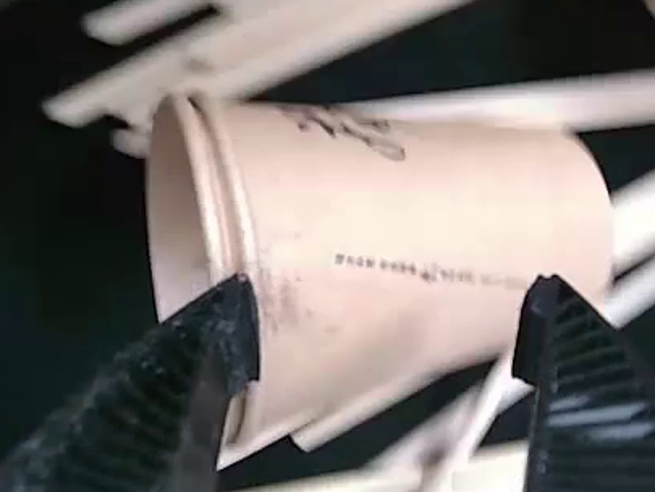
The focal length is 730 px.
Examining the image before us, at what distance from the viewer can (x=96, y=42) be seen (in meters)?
0.17

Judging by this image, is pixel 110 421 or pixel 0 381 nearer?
pixel 110 421

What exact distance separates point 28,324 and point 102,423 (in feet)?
0.30

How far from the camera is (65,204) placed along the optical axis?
0.18 meters

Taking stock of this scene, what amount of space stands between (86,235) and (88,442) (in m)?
0.09

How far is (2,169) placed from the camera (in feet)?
0.56

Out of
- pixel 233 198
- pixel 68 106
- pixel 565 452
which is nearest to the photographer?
pixel 565 452

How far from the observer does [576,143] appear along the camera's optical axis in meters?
0.20

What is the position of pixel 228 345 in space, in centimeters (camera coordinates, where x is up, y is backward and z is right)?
(-1.6, -12.1, -1.6)

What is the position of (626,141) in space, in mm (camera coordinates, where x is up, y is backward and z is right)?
(30, -212, 86)

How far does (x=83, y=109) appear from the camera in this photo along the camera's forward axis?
0.568 feet

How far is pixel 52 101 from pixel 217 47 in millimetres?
41

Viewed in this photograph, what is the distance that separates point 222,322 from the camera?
0.394ft

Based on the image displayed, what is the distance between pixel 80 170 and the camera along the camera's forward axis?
0.18m

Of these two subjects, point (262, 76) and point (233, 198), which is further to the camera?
point (262, 76)

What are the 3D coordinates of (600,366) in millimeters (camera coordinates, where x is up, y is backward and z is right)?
(-17, -108, 39)

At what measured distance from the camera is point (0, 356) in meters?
0.18

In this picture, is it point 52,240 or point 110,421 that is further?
point 52,240

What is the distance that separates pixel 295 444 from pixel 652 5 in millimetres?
157

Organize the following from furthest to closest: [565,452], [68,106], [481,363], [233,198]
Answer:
1. [481,363]
2. [68,106]
3. [233,198]
4. [565,452]

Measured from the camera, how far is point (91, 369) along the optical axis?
0.19 metres

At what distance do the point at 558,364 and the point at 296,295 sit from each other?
0.05m
